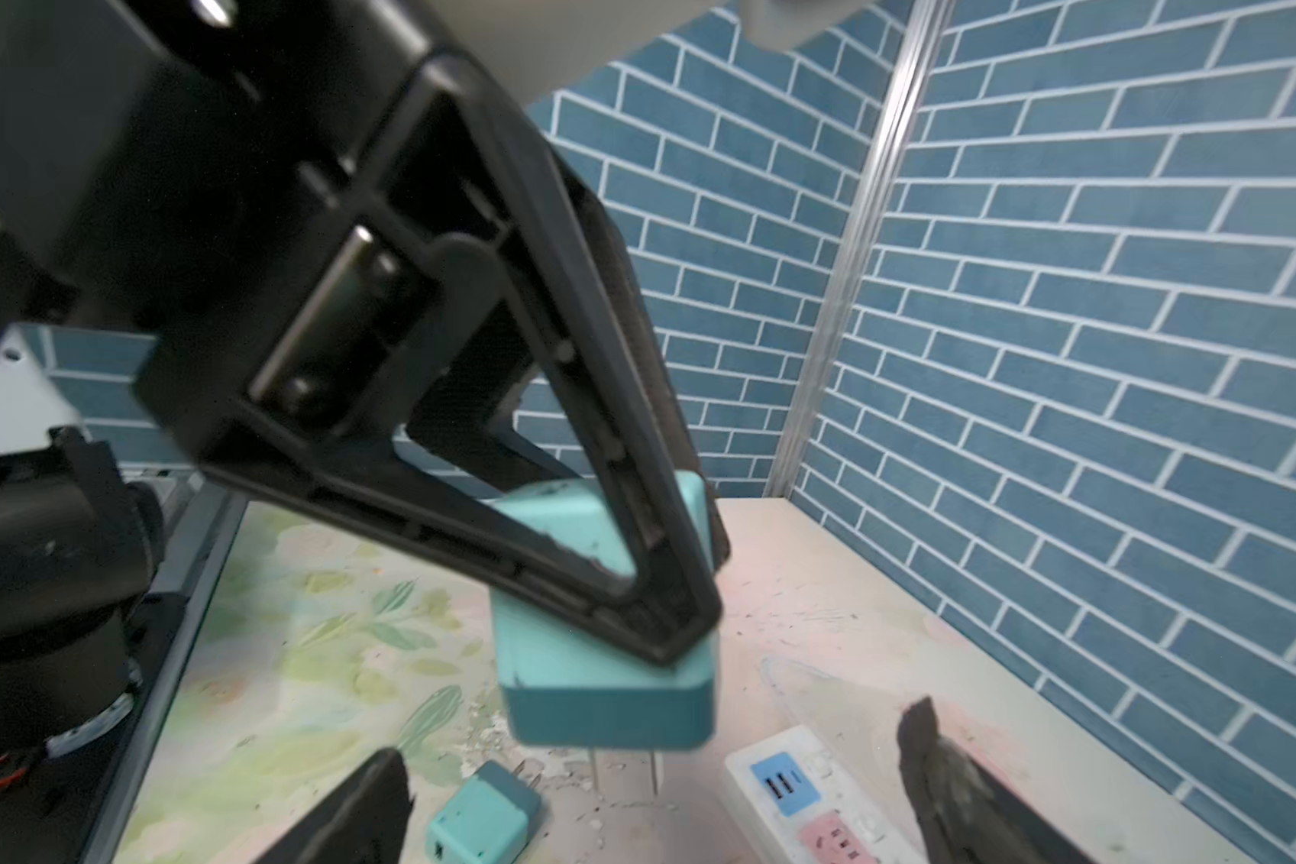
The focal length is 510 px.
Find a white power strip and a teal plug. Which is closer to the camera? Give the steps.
White power strip: at (837, 855), depth ≈ 29.7 cm
Teal plug: at (481, 829), depth ≈ 26.4 cm
Depths: 26.4 < 29.7
Answer: teal plug
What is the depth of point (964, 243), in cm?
63.7
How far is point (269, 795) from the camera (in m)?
0.280
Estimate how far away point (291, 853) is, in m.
0.071
